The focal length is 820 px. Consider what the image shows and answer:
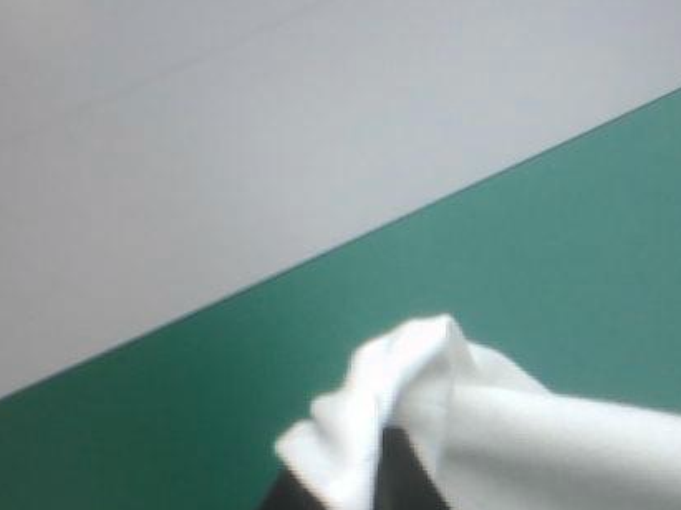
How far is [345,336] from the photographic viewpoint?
62.1 centimetres

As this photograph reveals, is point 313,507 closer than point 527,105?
Yes

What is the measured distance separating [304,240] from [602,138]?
0.858 feet

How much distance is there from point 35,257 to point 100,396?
16.8cm

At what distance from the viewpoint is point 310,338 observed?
62.8 cm

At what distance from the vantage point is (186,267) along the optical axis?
69.3 cm

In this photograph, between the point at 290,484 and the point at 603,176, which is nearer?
the point at 290,484

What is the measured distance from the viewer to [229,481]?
0.57 metres

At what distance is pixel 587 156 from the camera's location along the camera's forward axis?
2.211ft

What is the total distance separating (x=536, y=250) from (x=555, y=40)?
0.774 feet

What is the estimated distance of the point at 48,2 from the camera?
849 mm

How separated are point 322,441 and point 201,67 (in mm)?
779

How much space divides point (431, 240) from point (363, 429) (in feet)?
1.82

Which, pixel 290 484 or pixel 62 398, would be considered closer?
pixel 290 484

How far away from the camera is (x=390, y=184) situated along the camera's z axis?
0.70 m

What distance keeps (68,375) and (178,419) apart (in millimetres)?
113

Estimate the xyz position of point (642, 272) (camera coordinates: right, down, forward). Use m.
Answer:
(0.218, 0.013, 0.594)

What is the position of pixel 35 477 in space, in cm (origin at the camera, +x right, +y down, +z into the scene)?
(-22.5, 16.5, 61.0)

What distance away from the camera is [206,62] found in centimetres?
84.8

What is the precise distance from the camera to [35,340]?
68.2cm

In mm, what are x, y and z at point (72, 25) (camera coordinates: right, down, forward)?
(-272, -233, 843)
